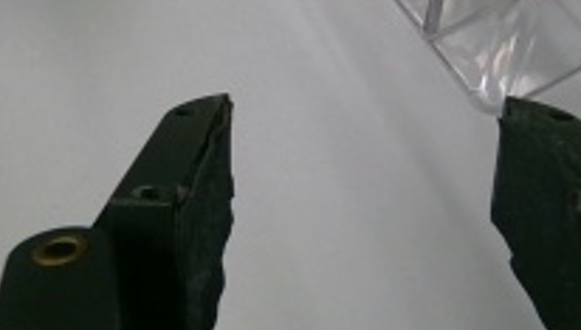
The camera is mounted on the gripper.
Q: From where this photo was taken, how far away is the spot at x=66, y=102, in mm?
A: From where the picture was taken, the spot at x=66, y=102 is about 268 millimetres away.
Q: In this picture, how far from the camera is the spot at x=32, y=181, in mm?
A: In this image, the depth of the spot at x=32, y=181 is roughly 254 millimetres.
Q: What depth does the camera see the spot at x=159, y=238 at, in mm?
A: The estimated depth of the spot at x=159, y=238 from the camera is 73 millimetres.
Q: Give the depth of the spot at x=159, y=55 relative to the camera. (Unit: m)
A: The distance from the camera to the spot at x=159, y=55 is 0.271 metres.
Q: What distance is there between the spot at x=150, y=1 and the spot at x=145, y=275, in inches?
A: The real-world distance between the spot at x=150, y=1 and the spot at x=145, y=275 is approximately 9.2 inches.
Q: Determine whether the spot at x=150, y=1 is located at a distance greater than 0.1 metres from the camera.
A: Yes.
